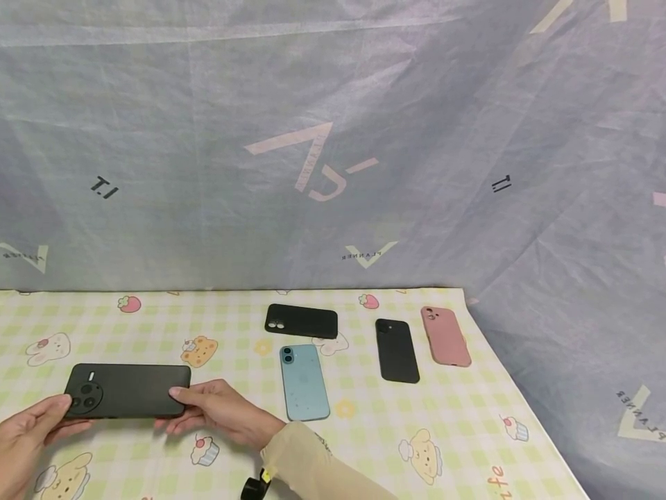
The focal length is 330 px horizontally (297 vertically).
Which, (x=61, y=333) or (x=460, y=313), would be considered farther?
(x=460, y=313)

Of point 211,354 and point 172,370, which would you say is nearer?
point 172,370

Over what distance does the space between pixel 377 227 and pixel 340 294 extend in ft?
0.714

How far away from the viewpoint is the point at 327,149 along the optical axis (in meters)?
0.439

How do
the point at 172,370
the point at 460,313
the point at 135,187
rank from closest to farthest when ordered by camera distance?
the point at 135,187
the point at 172,370
the point at 460,313

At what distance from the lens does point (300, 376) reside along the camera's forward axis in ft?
1.916

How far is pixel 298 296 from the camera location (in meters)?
0.727

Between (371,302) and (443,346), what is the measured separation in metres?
0.175

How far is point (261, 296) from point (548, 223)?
561 millimetres

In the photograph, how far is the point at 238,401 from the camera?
1.459ft

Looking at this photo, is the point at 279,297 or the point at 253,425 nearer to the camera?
the point at 253,425

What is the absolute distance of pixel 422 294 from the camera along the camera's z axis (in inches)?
31.76

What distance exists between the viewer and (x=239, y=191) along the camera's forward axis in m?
0.461

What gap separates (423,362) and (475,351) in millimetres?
123

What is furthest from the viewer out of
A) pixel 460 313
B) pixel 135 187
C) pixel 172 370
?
pixel 460 313

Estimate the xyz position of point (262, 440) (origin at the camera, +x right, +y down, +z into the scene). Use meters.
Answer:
(-0.094, 0.280, 0.429)

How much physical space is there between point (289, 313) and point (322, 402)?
205mm

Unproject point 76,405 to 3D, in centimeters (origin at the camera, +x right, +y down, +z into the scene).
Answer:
(-34.8, 23.5, 41.3)

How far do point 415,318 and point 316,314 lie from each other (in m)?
0.218

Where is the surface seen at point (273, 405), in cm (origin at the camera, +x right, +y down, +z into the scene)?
(-9.8, 28.5, 53.5)

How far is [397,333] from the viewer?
69.8 cm

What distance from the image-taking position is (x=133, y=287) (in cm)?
64.0

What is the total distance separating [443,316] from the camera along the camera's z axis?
2.479 ft
